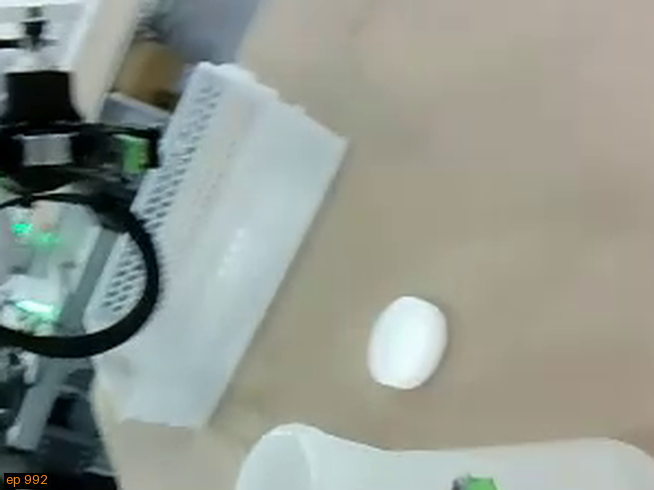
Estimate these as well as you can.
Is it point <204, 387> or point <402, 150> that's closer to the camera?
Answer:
point <402, 150>
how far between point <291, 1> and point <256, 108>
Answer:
approximately 27 cm
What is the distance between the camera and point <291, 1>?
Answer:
approximately 80 cm
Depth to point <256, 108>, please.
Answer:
approximately 58 cm
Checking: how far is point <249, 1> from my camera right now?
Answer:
approximately 340 cm
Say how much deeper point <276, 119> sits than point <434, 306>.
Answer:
approximately 11 cm
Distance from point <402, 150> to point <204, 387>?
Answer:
approximately 25 cm
